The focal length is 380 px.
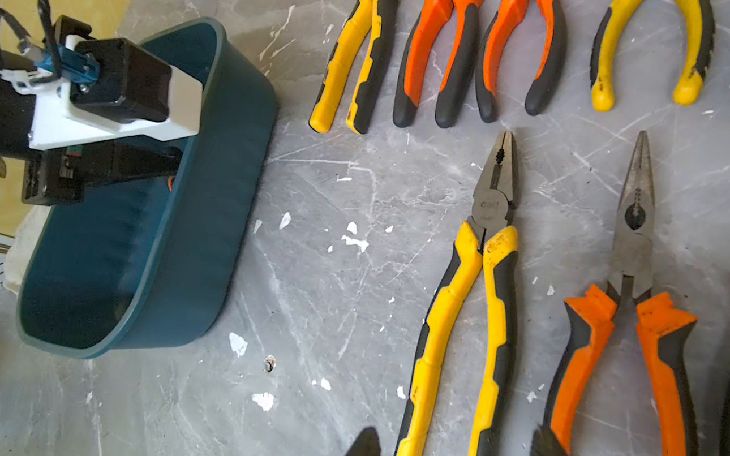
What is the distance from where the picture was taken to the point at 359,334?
0.799 feet

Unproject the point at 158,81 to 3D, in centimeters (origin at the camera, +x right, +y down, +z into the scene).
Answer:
(-10.8, -7.4, 23.7)

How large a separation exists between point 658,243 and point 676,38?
110 mm

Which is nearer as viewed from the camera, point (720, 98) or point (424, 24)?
point (720, 98)

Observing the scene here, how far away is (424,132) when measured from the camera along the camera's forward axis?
0.855 ft

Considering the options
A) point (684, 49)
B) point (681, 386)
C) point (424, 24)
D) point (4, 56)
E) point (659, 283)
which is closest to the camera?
point (681, 386)

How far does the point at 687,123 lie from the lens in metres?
0.164

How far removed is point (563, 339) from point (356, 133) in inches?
7.86

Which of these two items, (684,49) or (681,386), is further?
(684,49)

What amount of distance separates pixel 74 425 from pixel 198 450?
0.160 meters

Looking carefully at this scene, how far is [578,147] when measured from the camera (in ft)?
0.637

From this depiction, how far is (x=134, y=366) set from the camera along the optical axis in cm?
36.4

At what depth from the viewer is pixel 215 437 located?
0.287m

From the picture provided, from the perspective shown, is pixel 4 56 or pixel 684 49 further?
pixel 4 56

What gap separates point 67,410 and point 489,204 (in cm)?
41.2

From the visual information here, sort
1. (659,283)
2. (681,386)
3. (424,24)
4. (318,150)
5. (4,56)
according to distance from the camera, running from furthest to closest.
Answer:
(318,150) > (424,24) > (4,56) > (659,283) > (681,386)

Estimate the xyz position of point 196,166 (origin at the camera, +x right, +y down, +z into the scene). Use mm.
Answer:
(-109, -39, 289)

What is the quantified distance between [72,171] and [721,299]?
1.140ft

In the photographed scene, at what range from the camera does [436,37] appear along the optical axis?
281 millimetres

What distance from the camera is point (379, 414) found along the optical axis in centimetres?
21.9

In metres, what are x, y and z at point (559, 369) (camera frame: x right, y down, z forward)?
(0.087, 0.059, 0.155)

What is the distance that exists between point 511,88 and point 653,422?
0.614 feet

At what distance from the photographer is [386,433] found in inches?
8.41
